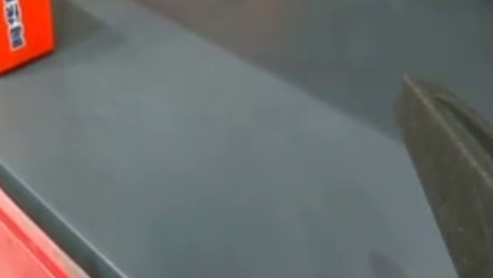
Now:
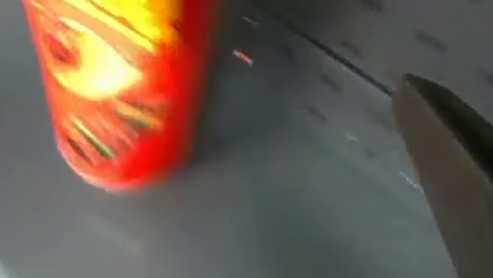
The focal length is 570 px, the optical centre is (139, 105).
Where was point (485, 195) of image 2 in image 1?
on the gripper
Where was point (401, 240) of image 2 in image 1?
out of view
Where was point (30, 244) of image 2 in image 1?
out of view
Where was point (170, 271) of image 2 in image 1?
out of view
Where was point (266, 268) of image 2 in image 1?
out of view
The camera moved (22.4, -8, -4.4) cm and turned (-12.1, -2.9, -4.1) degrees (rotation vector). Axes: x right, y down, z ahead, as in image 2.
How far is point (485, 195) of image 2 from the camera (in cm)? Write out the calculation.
Match in image 1: it moves with the camera, so can't triangulate
Depth by eye ≈ 9.0 cm
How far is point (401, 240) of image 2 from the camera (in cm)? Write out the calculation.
Match in image 1: out of view, so can't triangulate
Depth by eye ≈ 28.8 cm
